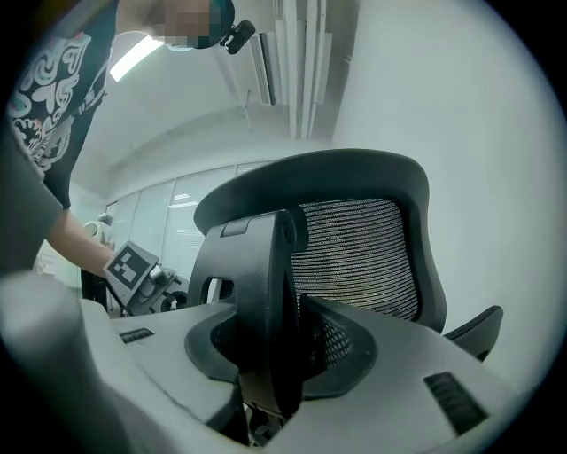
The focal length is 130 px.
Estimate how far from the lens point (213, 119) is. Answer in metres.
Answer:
The depth is 1.85 metres.
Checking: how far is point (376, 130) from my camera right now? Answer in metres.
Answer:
0.74 metres.
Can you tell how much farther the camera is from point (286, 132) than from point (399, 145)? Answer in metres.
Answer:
By about 1.27 metres.
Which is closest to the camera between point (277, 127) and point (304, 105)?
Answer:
That's point (304, 105).
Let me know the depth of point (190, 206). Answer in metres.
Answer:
Point (190, 206) sits about 1.65 metres away.
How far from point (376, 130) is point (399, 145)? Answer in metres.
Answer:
approx 0.27 metres
